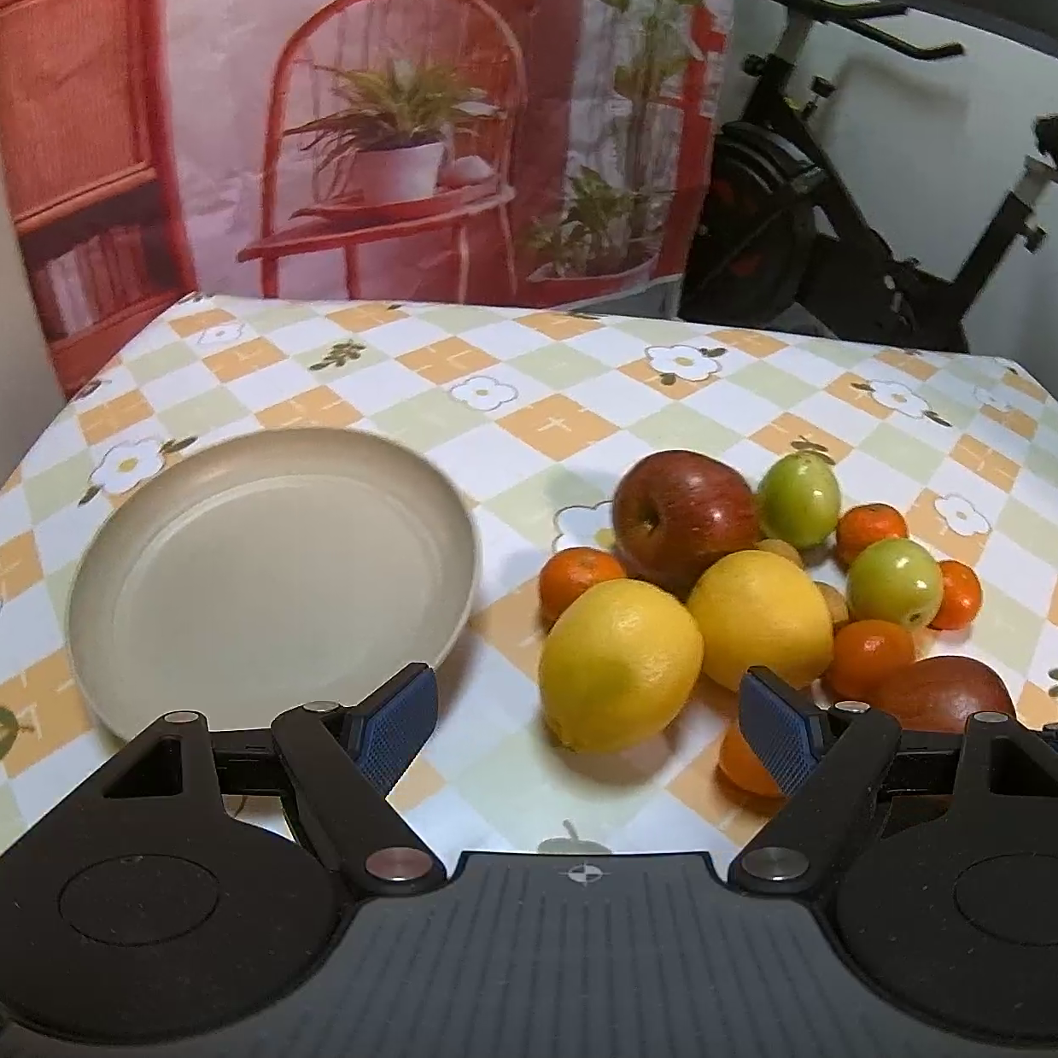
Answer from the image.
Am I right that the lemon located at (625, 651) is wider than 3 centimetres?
Yes
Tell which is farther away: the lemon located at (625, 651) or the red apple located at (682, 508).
The red apple
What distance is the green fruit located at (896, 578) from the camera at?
About 26.2 centimetres
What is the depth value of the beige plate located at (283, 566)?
About 27.9 centimetres
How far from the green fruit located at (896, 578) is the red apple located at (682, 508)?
About 10.3 centimetres
